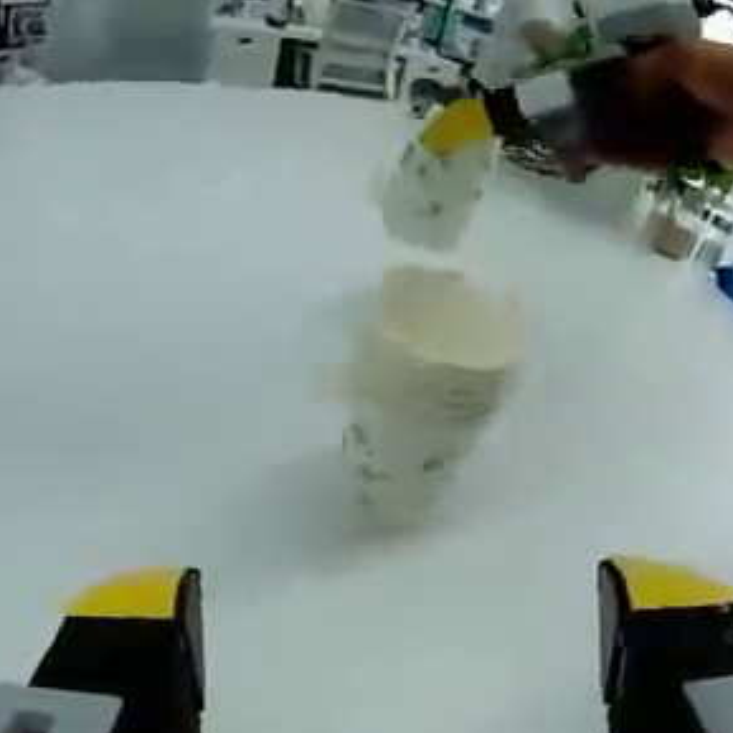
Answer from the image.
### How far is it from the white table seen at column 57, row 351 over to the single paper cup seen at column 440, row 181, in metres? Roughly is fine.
0.27 metres.

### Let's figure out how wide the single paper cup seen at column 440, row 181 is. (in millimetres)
58 millimetres.

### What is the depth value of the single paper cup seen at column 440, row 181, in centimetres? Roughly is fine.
33 centimetres.

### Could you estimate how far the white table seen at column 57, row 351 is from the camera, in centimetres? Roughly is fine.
30 centimetres.

